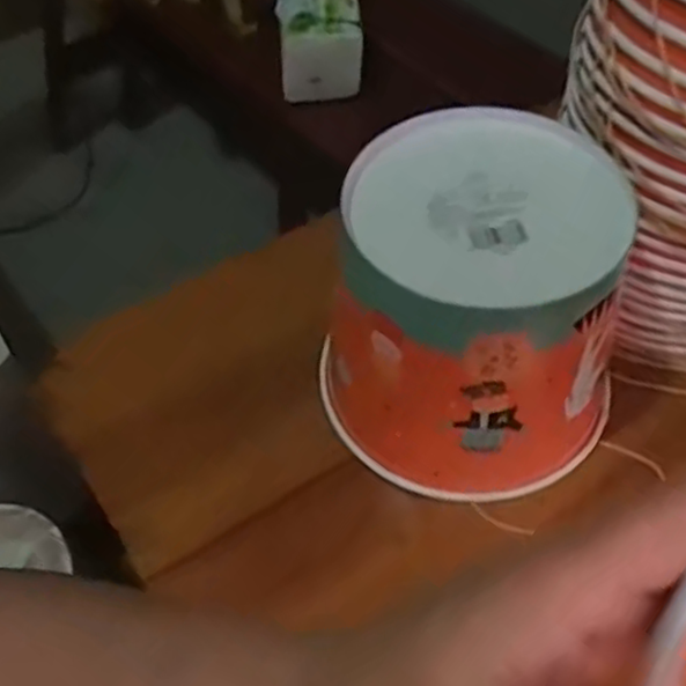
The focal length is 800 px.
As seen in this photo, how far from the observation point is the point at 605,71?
38.5 cm

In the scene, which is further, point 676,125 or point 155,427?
point 155,427

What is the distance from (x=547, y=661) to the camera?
16.0 centimetres

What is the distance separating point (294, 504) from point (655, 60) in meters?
0.274

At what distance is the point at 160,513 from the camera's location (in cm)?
42.2

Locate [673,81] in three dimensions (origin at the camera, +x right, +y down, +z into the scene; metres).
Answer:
(0.145, -0.115, 0.354)

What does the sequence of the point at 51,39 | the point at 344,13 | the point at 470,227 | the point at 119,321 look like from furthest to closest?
the point at 51,39
the point at 344,13
the point at 119,321
the point at 470,227

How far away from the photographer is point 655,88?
1.196 feet

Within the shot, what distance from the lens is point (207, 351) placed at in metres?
0.466

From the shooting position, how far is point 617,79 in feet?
1.247

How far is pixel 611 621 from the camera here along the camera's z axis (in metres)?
0.159

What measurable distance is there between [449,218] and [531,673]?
243 mm

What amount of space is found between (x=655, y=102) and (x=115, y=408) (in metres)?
0.322

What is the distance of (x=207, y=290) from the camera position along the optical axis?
49.5cm

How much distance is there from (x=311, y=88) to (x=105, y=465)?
625mm

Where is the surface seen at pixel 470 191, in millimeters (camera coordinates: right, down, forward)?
(60, -72, 380)

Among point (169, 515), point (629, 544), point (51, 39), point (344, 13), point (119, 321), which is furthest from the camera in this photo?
point (51, 39)

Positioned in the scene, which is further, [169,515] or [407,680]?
[169,515]

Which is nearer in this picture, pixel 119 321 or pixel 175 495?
pixel 175 495

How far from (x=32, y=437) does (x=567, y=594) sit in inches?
34.65

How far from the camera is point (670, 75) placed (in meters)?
0.353

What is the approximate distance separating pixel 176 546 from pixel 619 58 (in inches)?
12.63

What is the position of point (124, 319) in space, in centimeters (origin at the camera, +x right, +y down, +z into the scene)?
(-13.9, -1.5, 50.4)
